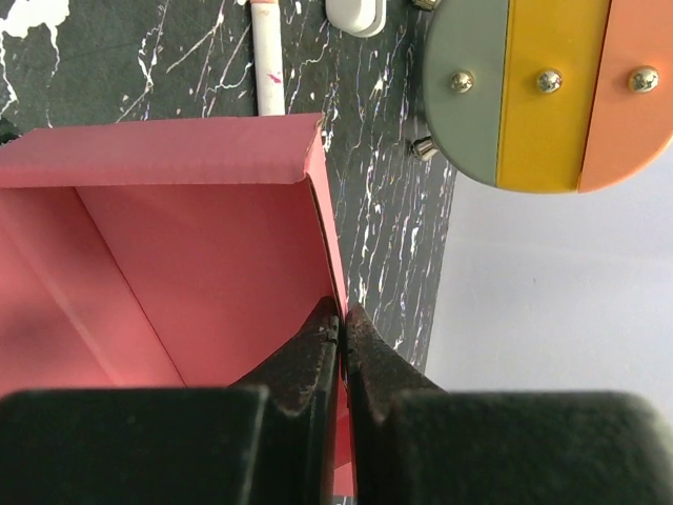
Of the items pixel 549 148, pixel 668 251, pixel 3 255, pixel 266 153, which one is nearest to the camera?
pixel 266 153

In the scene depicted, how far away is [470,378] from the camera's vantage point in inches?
29.99

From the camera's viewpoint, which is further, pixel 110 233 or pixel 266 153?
pixel 110 233

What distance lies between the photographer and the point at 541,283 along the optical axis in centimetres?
76.1

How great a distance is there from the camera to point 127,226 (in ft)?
0.457

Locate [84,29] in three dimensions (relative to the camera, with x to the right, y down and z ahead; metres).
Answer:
(-0.076, -0.067, 0.139)

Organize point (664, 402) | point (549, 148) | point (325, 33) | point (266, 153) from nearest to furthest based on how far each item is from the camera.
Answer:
1. point (266, 153)
2. point (325, 33)
3. point (549, 148)
4. point (664, 402)

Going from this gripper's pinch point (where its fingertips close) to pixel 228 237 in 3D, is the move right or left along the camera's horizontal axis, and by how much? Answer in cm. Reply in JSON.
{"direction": "left", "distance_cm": 3.3}

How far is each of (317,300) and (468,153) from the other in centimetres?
37.6

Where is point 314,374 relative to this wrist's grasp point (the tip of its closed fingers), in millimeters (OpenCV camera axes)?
(-6, 4, -63)

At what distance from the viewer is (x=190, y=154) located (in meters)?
0.100

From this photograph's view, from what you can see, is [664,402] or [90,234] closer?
[90,234]

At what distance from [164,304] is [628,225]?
796 millimetres

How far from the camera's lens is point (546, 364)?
72.6 centimetres

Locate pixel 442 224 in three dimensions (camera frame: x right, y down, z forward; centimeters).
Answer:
(17.6, -4.6, 75.2)

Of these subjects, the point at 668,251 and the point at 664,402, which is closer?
the point at 664,402

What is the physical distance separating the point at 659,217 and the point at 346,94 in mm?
658

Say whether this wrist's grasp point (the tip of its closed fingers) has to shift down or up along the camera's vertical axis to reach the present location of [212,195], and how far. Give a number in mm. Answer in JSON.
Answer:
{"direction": "up", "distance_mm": 35}

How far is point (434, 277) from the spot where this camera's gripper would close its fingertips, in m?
0.612

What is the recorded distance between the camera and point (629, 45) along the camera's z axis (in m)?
0.370

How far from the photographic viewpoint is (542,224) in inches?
30.92

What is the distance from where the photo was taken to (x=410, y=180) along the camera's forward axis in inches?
20.55

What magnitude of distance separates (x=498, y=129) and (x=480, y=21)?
10.1cm

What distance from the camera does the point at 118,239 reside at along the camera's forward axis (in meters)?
0.144

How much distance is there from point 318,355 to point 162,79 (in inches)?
5.01

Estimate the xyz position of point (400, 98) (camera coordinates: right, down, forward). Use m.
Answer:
(0.064, -0.153, 0.450)

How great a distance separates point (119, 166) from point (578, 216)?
81.4 cm
